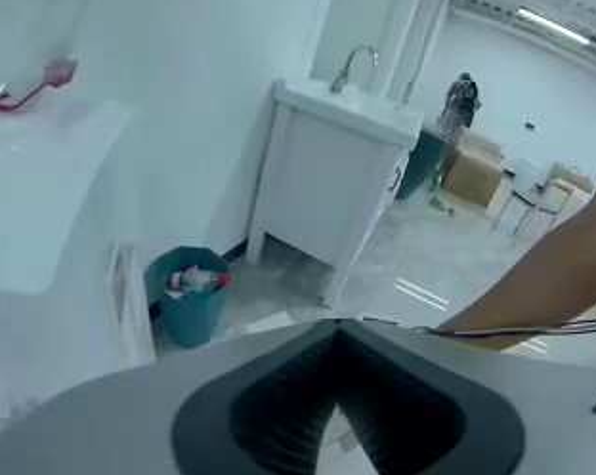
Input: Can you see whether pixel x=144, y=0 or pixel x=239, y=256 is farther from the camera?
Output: pixel x=239, y=256
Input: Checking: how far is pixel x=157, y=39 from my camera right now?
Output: 51.0 cm
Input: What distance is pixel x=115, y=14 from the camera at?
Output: 39.9 cm
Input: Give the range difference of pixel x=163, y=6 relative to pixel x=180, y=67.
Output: -13.9 cm
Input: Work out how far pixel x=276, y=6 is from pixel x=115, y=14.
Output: 60.1 cm
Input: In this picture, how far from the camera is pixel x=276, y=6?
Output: 78.4 cm
